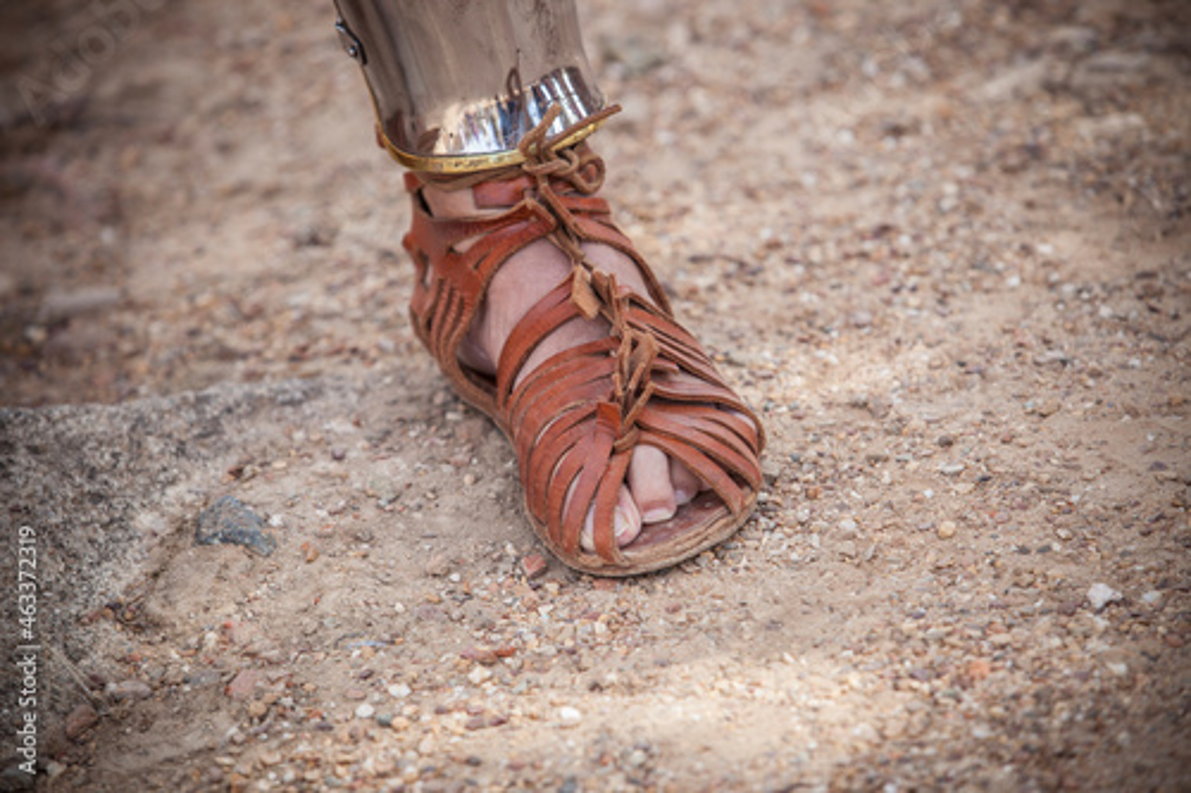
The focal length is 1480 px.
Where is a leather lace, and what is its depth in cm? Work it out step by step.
Position in the image: (584, 270)
Opposite edges: (529, 132), (634, 444)
Apparent size = √((634 − 529)² + (444 − 132)²) = 329 px
Real size ≈ 14.9 cm
Distance from the camera = focal length × real size / apparent size = 1480 × 14.9 / 329 = 67.0 cm
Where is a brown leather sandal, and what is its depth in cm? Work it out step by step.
Position in the image: (582, 379)
Opposite edges: (472, 175), (691, 556)
Apparent size = √((691 − 472)² + (556 − 175)²) = 439 px
Real size ≈ 19.6 cm
Distance from the camera = focal length × real size / apparent size = 1480 × 19.6 / 439 = 66.1 cm
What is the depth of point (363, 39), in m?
0.678
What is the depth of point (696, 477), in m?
0.647
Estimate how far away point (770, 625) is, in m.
0.618
